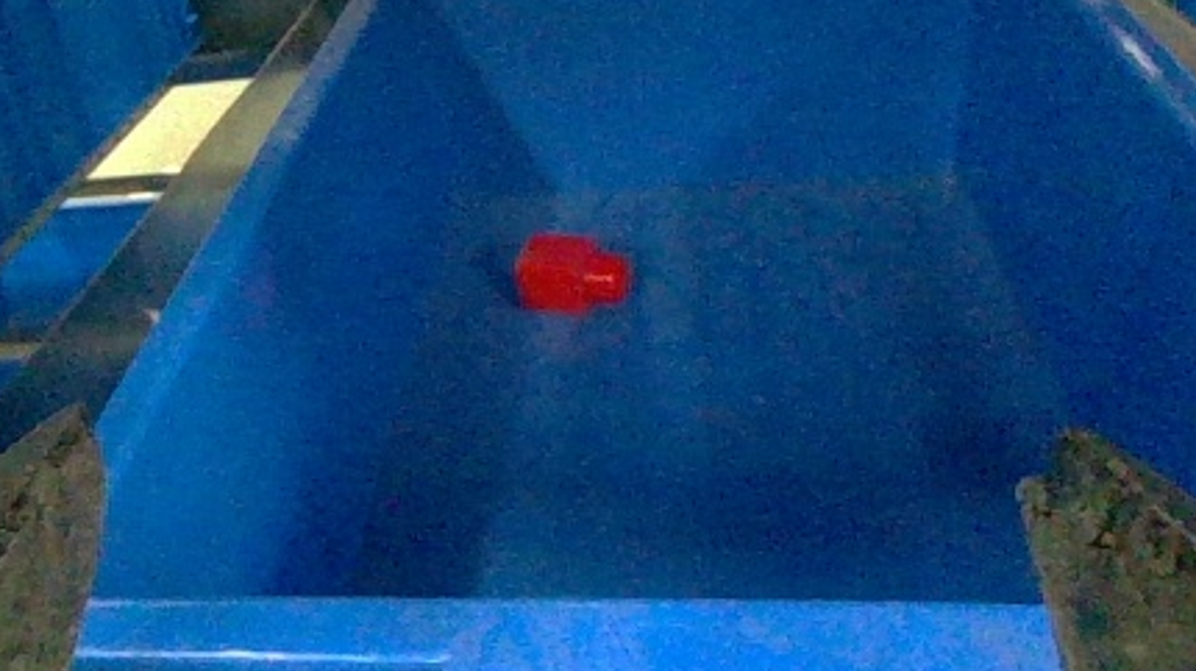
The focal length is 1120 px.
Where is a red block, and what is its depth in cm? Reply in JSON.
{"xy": [571, 274], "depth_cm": 61.9}
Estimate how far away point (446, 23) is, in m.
0.67
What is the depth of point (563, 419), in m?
0.56
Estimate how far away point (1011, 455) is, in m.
0.49
